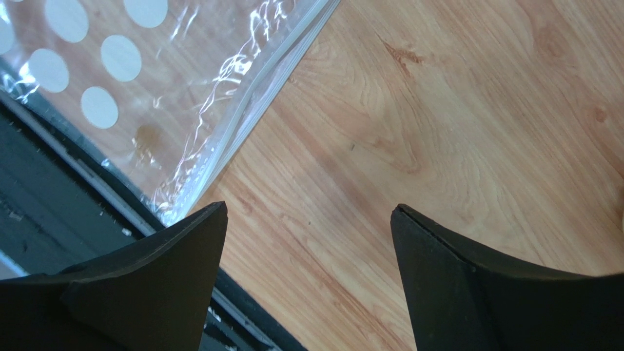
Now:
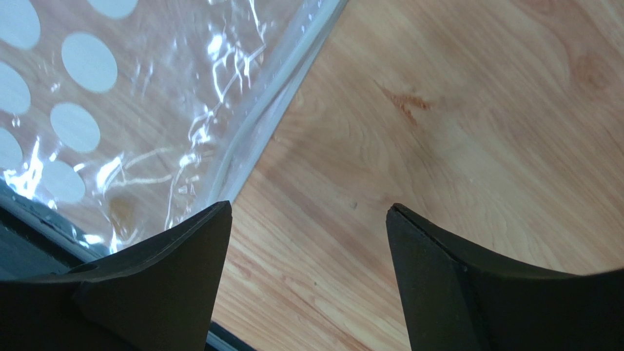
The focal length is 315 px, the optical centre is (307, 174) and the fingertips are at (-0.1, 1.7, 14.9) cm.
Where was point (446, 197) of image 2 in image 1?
[430, 144]
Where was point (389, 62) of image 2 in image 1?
[392, 20]
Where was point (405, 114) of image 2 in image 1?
[401, 66]
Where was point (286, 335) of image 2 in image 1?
[276, 276]
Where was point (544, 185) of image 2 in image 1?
[511, 139]
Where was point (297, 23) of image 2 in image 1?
out of view
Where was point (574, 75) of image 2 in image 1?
[536, 43]
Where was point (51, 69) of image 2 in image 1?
[111, 4]
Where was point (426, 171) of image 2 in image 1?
[414, 119]
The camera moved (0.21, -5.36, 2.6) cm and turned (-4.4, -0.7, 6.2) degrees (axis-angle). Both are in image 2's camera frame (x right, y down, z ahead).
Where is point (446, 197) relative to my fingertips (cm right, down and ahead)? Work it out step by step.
Match in image 1: (430, 144)
Lens distortion: small
Without the rotation = (430, 144) rotated by (4.4, 0.7, -6.2) degrees = (431, 106)
Shift in y = 106 − 197 = -91 px
Pixels from centre = 106 − 174 = -68 px
Depth = (focal length × move down − pixels from centre × move ahead) / shift = (315 × (-5.36) − (-68) × 2.6) / (-91) = (-1688.4 − (-176.8)) / (-91) = -1511.6 / (-91) = 16.6 cm
Right of the camera = (x − centre x) × depth / focal length = (446 − 307) × 16.6 / 315 = 7.3 cm
Down from the camera = (y − centre y) × depth / focal length = (197 − 174) × 16.6 / 315 = 1.2 cm
From the fingertips = (right, down, depth) − fingertips = (7.3, 1.2, 16.6) − (-0.1, 1.7, 14.9) = (7.4, -0.5, 1.7) cm
Would closing now pinch that exact spot? no
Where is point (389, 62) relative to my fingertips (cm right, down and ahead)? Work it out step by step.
Match in image 1: (392, 20)
Lens distortion: small
Without the rotation = (392, 20) rotated by (4.4, 0.7, -6.2) degrees = (381, -21)
Shift in y = -21 − 62 = -83 px
Pixels from centre = -21 − 174 = -195 px
Depth = (focal length × move down − pixels from centre × move ahead) / shift = (315 × (-5.36) − (-195) × 2.6) / (-83) = (-1688.4 − (-507)) / (-83) = -1181.4 / (-83) = 14.2 cm
Right of the camera = (x − centre x) × depth / focal length = (389 − 307) × 14.2 / 315 = 3.7 cm
Down from the camera = (y − centre y) × depth / focal length = (62 − 174) × 14.2 / 315 = -5.0 cm
From the fingertips = (right, down, depth) − fingertips = (3.7, -5.0, 14.2) − (-0.1, 1.7, 14.9) = (3.8, -6.7, -0.7) cm
Would closing now pinch that exact spot? no
